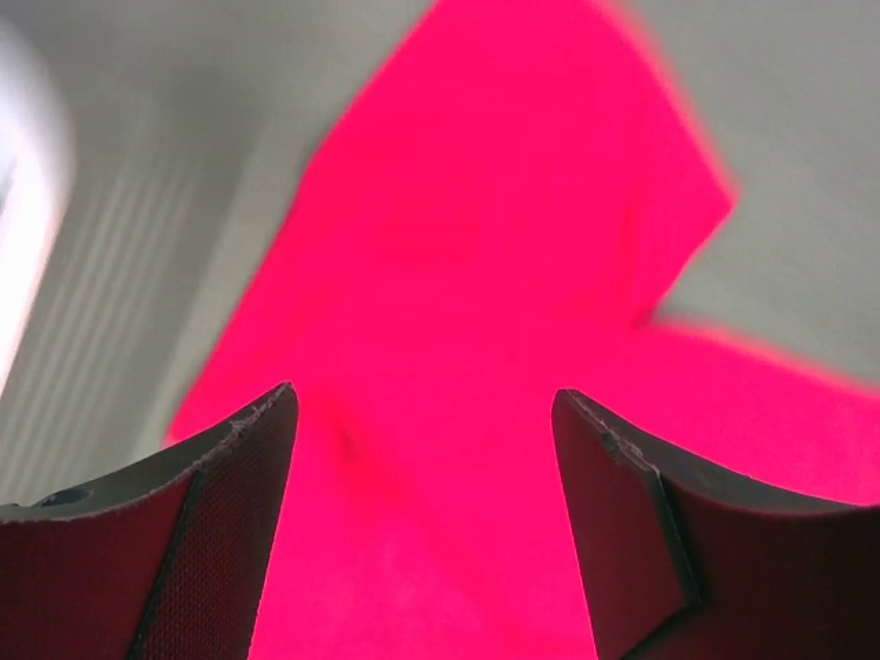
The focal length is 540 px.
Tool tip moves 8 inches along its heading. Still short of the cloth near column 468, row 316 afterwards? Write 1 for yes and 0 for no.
0
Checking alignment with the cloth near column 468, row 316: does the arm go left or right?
right
